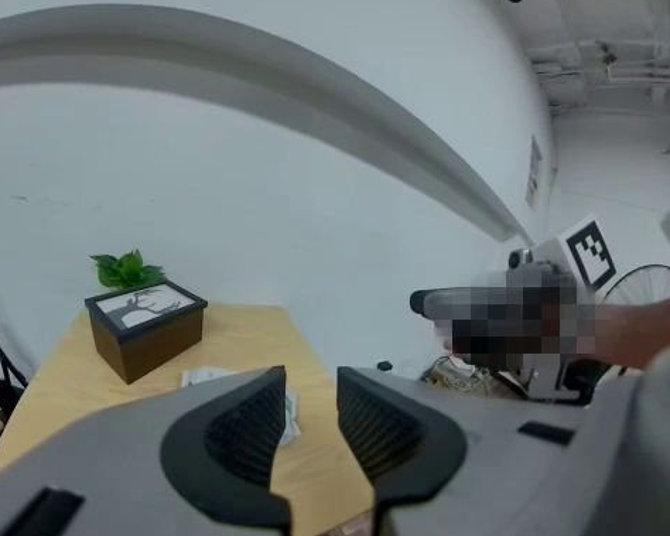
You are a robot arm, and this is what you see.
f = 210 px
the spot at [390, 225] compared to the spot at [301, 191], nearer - the spot at [301, 191]
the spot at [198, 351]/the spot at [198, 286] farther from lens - the spot at [198, 286]
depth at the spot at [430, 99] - 62.8 cm
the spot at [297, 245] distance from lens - 71.4 cm
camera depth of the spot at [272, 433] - 9.0 cm
